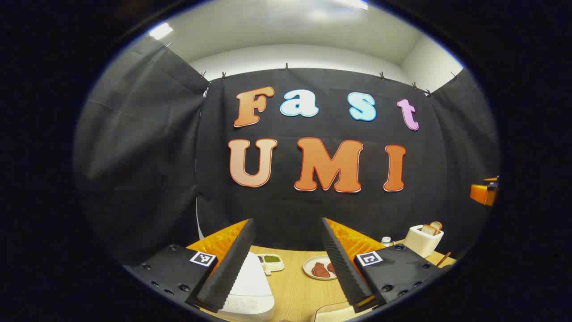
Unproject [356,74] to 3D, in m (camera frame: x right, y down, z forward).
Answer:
(0.546, -0.778, 0.807)

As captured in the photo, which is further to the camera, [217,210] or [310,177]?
[217,210]

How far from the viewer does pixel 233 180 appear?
890 millimetres

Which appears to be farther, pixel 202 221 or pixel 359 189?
pixel 202 221

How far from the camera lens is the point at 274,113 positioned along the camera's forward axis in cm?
87.4

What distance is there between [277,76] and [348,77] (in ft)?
1.804

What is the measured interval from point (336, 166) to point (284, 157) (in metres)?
0.296

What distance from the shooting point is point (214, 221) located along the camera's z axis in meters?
0.909

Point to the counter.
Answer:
[295, 286]

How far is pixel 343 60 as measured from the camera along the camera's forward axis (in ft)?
3.002

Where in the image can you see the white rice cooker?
(250, 286)

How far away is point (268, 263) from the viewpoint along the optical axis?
0.485 metres

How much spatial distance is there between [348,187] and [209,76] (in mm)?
1641

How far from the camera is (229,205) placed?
0.879 meters

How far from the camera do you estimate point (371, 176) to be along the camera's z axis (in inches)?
27.81

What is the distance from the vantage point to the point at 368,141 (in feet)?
2.405

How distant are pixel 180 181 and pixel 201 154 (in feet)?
0.934

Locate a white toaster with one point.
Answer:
(422, 240)

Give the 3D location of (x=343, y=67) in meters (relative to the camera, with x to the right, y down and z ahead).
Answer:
(0.495, -0.933, 0.895)

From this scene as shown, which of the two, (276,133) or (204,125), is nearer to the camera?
(276,133)
